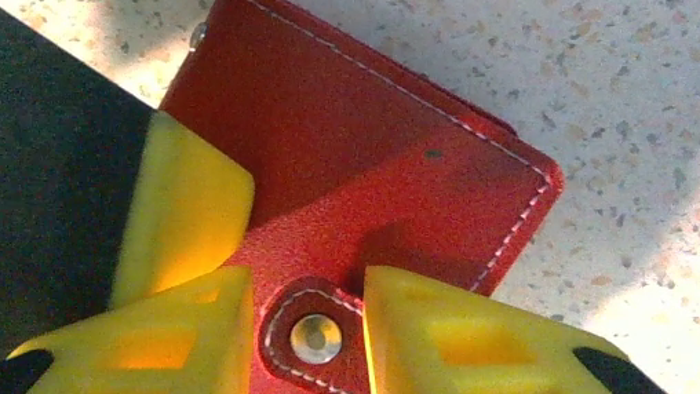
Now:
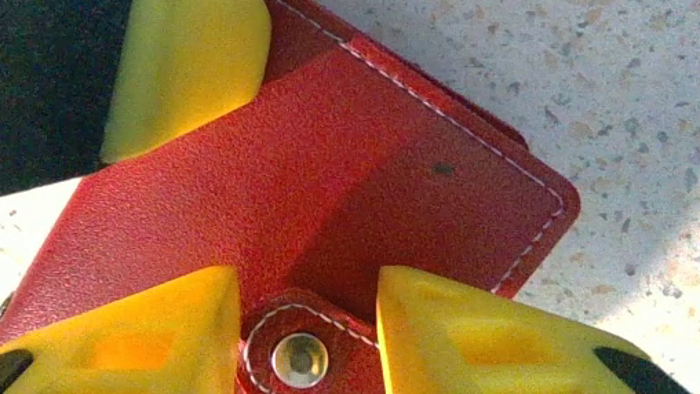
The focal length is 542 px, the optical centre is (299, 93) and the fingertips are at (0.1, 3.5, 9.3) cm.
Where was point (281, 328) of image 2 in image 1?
[297, 311]
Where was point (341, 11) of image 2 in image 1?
[355, 28]
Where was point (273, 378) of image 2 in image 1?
[292, 356]
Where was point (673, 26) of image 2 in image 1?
[657, 37]
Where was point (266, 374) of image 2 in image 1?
[285, 353]
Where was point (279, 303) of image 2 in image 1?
[295, 288]
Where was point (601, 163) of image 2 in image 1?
[595, 162]
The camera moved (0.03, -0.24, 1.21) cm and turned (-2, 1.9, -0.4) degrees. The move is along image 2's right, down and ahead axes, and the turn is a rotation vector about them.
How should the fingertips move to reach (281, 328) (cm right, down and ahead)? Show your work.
Same point in image 1: (297, 311)
Lens distortion: small
Corrected for the turn = (297, 311) rotated by (2, -1.9, 0.4) degrees = (278, 289)
Parallax in y = 289 - 328 = -39 px
Pixels from centre = 289 - 93 = 196 px
Depth = (focal length * move down - pixels from centre * move ahead) / parallax = (542 * (-0.24) - 196 * 1.21) / (-39) = (-130.08 - 237.16) / (-39) = -367.24 / (-39) = 9.4 cm
Right of the camera = (x - centre x) * depth / focal length = (281 - 299) * 9.4 / 542 = -0.3 cm
Down from the camera = (y - centre y) * depth / focal length = (328 - 93) * 9.4 / 542 = 4.1 cm
Offset = (right, down, depth) - fingertips = (-0.3, 4.1, 9.4) - (0.1, 3.5, 9.3) = (-0.4, 0.6, 0.1) cm
Between the fingers? yes
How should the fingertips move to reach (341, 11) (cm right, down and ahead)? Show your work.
Same point in image 1: (355, 28)
Lens distortion: small
Corrected for the turn = (355, 28) rotated by (2, -1.9, 0.4) degrees = (338, 9)
Parallax in x = 338 - 341 = -3 px, too small to triangulate
Depth ~ 10.9 cm
Right of the camera = (x - centre x) * depth / focal length = (341 - 299) * 10.9 / 542 = 0.8 cm
Down from the camera = (y - centre y) * depth / focal length = (11 - 93) * 10.9 / 542 = -1.6 cm
Offset = (right, down, depth) - fingertips = (0.8, -1.6, 10.9) - (0.1, 3.5, 9.3) = (0.7, -5.1, 1.6) cm
Between the fingers? no
